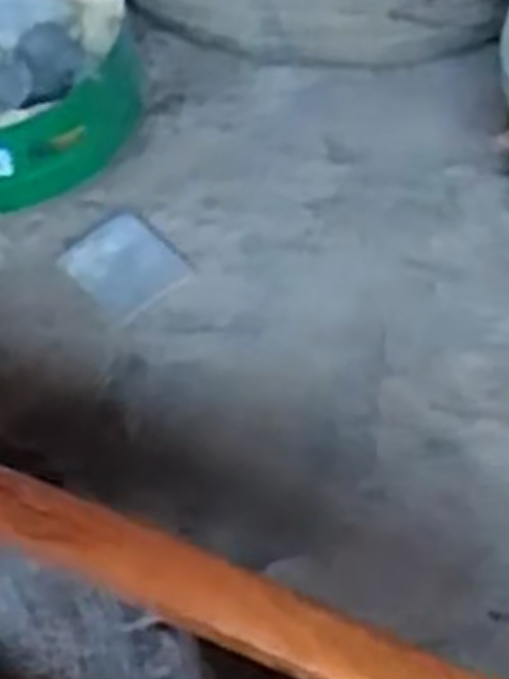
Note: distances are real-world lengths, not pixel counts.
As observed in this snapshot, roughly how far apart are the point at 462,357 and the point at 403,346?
0.044 meters

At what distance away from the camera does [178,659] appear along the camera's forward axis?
0.670 metres

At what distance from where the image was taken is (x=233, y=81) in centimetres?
112.2

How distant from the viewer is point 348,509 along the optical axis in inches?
33.97

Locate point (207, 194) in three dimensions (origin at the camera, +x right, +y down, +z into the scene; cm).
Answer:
(-3.7, -11.8, 105.9)

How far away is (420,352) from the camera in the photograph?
3.040 feet

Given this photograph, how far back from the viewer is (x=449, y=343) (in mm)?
929

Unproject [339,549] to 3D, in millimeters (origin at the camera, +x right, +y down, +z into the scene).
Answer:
(58, 143, 850)

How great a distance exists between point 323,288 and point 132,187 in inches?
8.25

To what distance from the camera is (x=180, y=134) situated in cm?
110.8

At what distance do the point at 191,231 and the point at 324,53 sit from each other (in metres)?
0.190

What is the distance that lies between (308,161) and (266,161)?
0.121 feet

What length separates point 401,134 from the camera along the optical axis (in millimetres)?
1048

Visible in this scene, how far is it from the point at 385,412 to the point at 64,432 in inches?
9.17

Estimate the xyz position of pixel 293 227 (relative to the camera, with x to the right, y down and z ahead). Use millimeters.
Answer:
(32, -89, 1016)

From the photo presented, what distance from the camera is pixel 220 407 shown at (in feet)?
3.035

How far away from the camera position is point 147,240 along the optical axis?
3.380 feet
